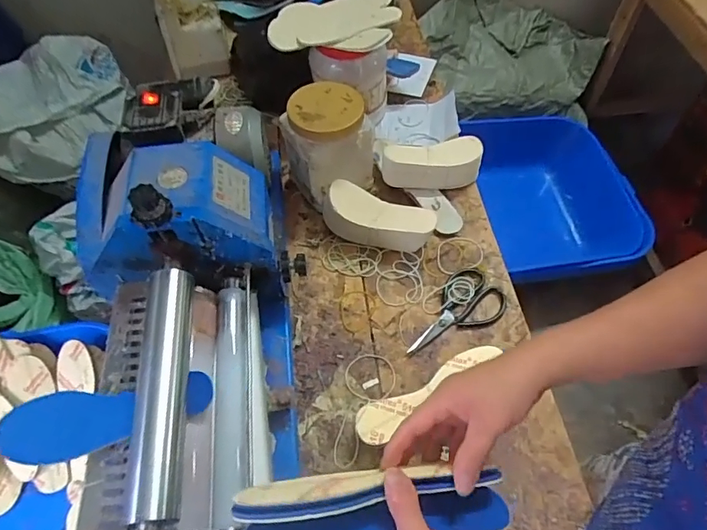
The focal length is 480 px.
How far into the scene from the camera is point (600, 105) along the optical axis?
1706 mm

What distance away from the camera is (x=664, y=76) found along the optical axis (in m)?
1.636

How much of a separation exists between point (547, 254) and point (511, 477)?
110.5 centimetres

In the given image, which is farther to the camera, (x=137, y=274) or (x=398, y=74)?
(x=398, y=74)

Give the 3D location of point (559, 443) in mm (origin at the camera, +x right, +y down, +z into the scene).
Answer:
(270, 234, 625)

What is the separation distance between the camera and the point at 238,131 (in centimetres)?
70.7

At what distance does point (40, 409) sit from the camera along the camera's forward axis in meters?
0.502

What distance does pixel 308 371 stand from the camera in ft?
2.269

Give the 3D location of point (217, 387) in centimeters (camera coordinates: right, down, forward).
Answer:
(-16.2, 14.6, 56.8)

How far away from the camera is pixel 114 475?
0.495 metres

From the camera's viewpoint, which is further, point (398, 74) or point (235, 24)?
point (235, 24)

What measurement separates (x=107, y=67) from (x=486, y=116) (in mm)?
1178

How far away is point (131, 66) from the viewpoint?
1.557m

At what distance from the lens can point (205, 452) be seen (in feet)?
1.685

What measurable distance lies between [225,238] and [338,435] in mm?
299

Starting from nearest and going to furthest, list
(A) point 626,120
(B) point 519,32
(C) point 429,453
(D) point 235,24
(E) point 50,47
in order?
1. (C) point 429,453
2. (D) point 235,24
3. (E) point 50,47
4. (B) point 519,32
5. (A) point 626,120

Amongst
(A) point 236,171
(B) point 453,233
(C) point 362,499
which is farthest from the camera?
(B) point 453,233

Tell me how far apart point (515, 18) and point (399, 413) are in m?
1.481

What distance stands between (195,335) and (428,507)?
13.00 inches

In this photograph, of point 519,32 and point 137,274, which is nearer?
point 137,274

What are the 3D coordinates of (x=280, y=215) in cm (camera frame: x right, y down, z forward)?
(-12.3, -8.4, 80.8)

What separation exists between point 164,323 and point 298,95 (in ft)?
1.329

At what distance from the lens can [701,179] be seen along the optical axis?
173.4cm
